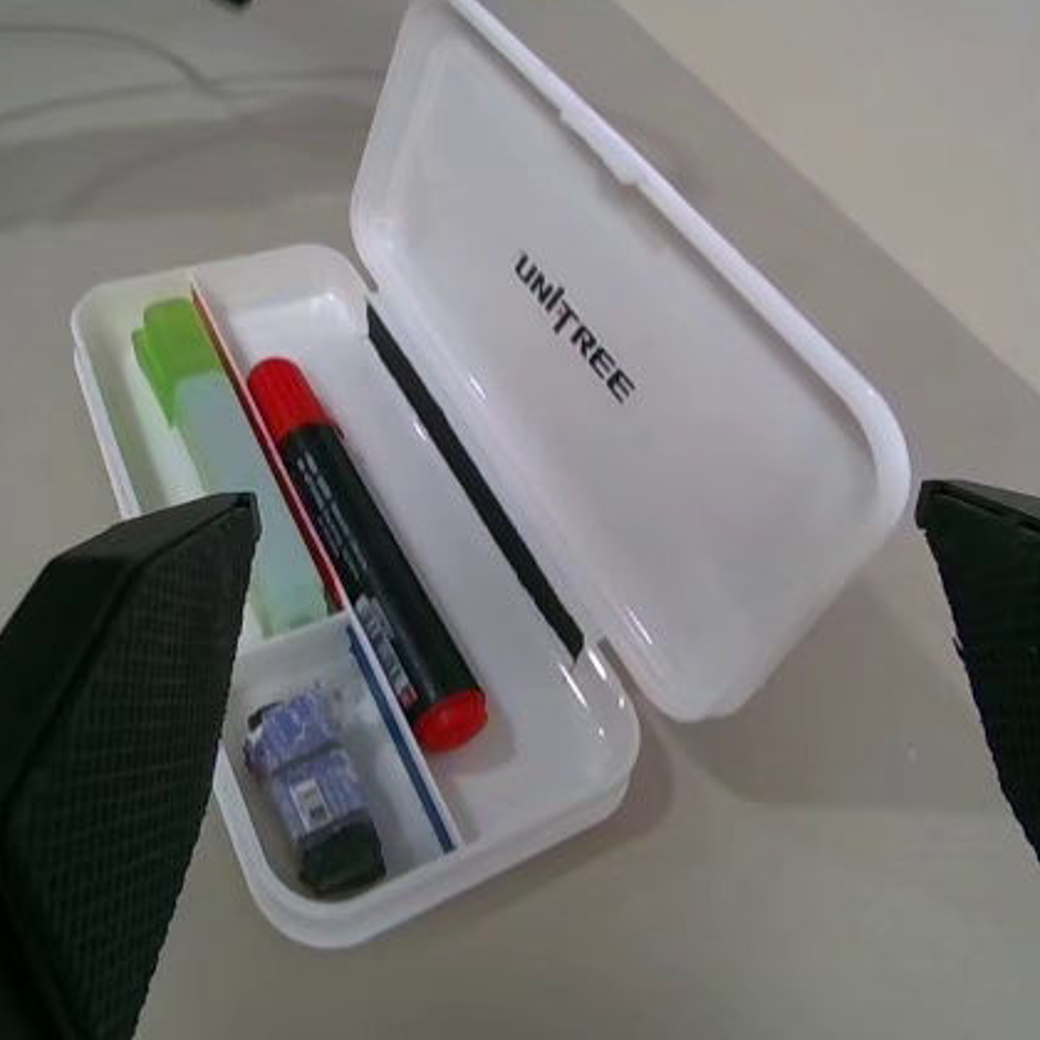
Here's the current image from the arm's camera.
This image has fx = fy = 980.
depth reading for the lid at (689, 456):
8 inches
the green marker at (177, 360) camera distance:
11 inches
